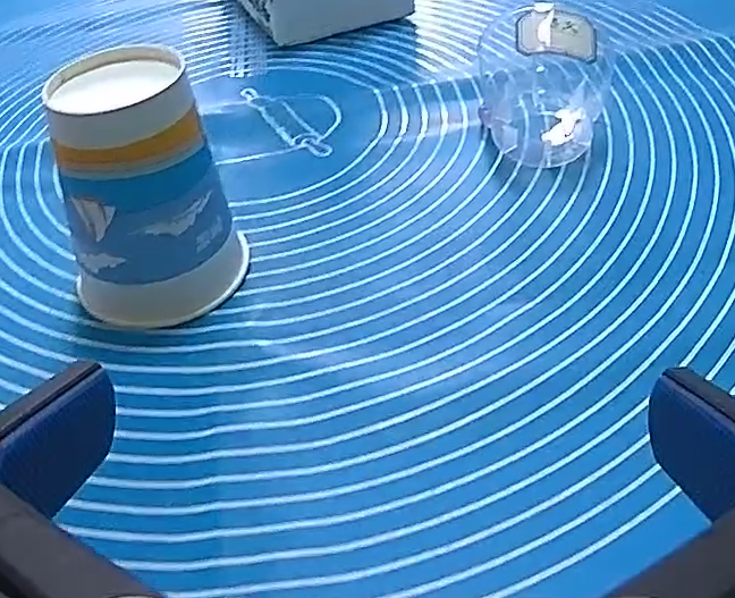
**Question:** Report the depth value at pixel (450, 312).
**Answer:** Looks like 299 mm.

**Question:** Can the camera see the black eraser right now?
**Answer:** no

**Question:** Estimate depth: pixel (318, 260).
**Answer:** Roughly 328 mm from the viewpoint.

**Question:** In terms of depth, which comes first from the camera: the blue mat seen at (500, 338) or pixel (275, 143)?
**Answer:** Pretty sure it's the blue mat seen at (500, 338).

